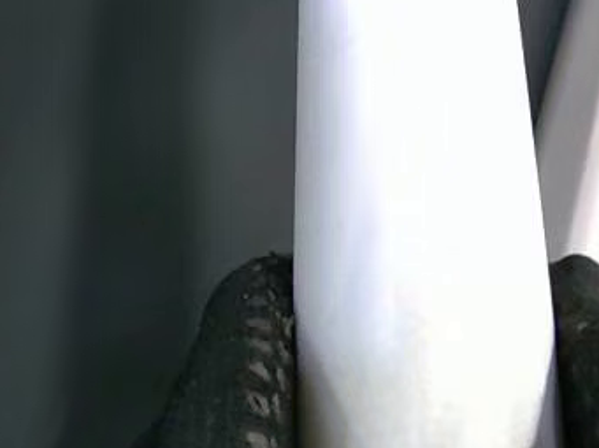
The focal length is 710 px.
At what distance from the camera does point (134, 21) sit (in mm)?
186

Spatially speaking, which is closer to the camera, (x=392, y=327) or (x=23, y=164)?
(x=392, y=327)

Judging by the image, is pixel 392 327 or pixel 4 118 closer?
pixel 392 327

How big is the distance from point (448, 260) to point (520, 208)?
1.3 cm

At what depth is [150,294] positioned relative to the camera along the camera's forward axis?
0.540 ft

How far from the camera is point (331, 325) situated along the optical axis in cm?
7.5

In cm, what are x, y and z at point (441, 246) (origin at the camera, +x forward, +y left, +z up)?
(7.4, -1.5, -0.2)

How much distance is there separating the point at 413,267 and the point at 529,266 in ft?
0.045

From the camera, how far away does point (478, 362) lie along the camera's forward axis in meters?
0.069

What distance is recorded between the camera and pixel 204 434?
2.46 inches

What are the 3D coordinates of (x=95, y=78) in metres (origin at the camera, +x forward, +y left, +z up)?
(0.177, 0.049, 0.035)

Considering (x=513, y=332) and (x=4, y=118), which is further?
(x=4, y=118)

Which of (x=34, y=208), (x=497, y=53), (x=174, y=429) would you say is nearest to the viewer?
(x=174, y=429)

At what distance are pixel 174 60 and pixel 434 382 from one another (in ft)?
0.456

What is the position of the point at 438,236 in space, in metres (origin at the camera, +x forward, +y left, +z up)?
(0.075, -0.015, -0.001)

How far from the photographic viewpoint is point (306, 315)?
0.256 feet

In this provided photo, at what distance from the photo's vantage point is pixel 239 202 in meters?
0.181

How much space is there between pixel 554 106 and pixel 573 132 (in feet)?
0.063

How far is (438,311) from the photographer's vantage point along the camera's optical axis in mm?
71

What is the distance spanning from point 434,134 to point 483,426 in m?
0.033

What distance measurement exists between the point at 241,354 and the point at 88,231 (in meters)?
0.102

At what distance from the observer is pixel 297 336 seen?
7.9 cm

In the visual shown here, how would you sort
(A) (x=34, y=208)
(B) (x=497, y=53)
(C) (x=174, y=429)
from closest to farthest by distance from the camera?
(C) (x=174, y=429)
(B) (x=497, y=53)
(A) (x=34, y=208)
